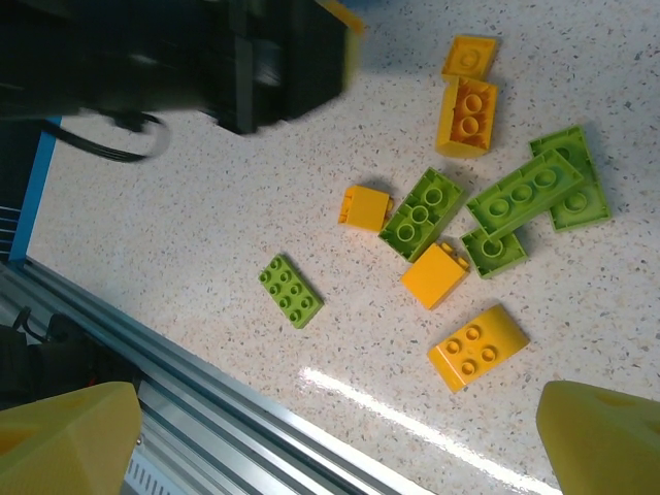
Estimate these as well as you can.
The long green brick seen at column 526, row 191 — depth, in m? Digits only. 0.257
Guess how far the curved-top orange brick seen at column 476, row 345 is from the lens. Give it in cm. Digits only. 26.4
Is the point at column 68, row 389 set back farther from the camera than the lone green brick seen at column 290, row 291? Yes
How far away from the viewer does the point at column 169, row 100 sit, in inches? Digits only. 7.1
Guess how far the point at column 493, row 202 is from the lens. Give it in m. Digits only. 0.262
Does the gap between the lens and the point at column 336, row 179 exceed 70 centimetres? No
